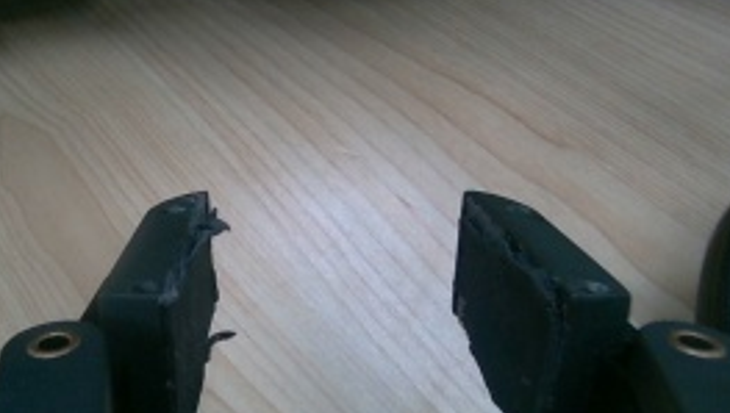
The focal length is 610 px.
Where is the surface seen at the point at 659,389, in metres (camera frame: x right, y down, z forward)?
(0.030, 0.019, 0.066)

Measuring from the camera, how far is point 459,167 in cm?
18.7

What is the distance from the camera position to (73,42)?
0.745 feet

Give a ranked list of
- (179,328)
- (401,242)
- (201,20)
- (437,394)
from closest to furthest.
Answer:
(179,328)
(437,394)
(401,242)
(201,20)

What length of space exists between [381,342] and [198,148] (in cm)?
8.9

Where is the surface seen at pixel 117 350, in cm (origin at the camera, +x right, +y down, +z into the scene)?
(-2.8, 1.7, 6.6)

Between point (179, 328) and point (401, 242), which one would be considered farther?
point (401, 242)

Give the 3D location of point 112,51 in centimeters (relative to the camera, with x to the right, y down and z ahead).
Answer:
(-9.8, -6.0, 22.3)

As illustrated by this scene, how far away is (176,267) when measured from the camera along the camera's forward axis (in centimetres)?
7.4

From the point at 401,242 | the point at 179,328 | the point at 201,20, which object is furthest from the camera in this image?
the point at 201,20

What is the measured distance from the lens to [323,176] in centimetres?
18.8

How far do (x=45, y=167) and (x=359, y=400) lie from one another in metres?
0.132

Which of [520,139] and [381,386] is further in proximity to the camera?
[520,139]

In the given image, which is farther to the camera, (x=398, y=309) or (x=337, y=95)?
(x=337, y=95)

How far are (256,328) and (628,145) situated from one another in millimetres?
121

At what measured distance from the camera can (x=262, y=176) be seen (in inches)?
7.45

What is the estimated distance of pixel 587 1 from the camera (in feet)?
0.726

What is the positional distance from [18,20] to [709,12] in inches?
10.21

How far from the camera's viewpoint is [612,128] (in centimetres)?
19.2

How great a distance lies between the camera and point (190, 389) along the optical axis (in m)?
0.076

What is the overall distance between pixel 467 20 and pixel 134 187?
0.424 ft

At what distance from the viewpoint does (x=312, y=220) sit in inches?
7.09
